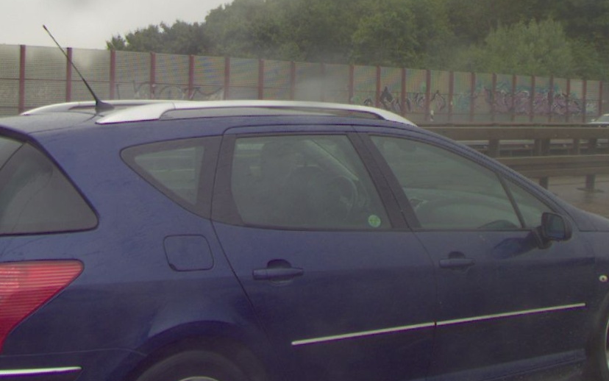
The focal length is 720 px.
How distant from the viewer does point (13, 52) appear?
2688 cm

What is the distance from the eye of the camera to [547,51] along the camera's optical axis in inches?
2519

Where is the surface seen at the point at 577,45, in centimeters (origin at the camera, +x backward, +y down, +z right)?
(-7003, -1277, 2416)

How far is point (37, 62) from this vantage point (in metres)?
27.6

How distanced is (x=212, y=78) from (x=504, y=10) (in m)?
47.0

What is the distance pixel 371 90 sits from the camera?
40.3 meters

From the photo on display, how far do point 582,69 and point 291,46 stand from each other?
26.9m

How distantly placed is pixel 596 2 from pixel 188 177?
7534cm

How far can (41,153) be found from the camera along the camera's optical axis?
7.54ft

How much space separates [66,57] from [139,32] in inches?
1916

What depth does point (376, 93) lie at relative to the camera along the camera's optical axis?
40.2 metres

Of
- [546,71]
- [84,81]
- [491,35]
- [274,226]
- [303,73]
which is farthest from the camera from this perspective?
[491,35]

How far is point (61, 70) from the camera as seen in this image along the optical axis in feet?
92.7

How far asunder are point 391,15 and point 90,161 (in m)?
53.5

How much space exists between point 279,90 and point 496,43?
115ft

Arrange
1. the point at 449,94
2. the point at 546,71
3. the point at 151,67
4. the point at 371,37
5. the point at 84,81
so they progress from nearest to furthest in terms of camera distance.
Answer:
the point at 84,81 → the point at 151,67 → the point at 449,94 → the point at 371,37 → the point at 546,71

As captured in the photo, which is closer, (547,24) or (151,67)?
(151,67)

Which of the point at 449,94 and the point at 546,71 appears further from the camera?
the point at 546,71

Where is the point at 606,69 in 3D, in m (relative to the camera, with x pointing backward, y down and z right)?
(-71.09, -10.76, 26.92)

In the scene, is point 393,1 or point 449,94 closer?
point 449,94

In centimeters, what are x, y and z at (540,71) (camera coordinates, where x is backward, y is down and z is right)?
(-6009, -904, 1805)

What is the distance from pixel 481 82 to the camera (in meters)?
46.4

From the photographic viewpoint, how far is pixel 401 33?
2151 inches
